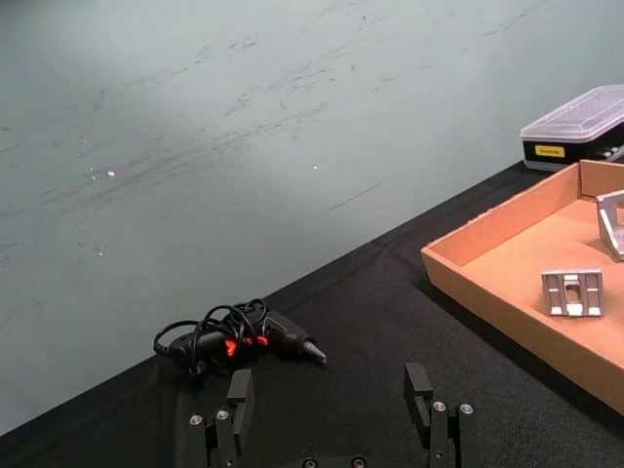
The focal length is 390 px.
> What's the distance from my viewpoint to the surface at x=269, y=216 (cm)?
72.1 cm
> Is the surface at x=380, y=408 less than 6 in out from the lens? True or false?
False
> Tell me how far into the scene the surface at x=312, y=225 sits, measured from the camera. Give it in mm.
755 mm
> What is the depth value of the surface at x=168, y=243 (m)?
0.678 m
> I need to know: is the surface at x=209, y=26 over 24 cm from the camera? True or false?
True
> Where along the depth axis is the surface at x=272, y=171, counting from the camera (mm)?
696 mm
